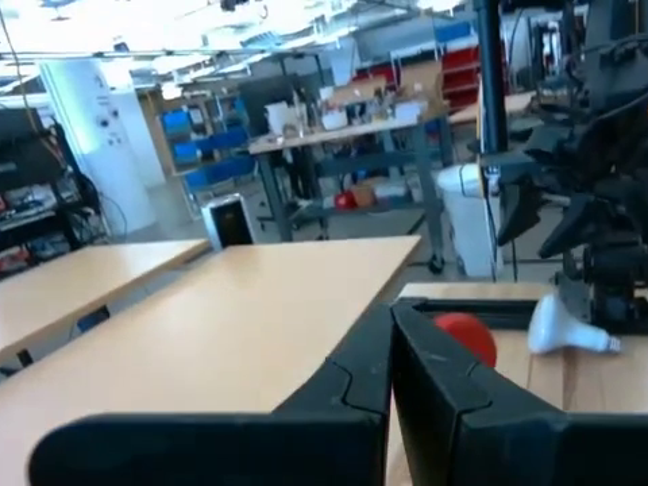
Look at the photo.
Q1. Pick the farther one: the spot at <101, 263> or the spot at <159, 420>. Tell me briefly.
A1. the spot at <101, 263>

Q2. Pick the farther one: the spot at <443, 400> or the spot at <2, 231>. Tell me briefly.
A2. the spot at <2, 231>

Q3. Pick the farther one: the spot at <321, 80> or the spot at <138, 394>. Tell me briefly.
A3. the spot at <321, 80>

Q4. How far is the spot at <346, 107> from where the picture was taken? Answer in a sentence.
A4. The depth is 9.6 feet.

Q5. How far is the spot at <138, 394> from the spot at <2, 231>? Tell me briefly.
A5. About 7.3 feet, straight-line.

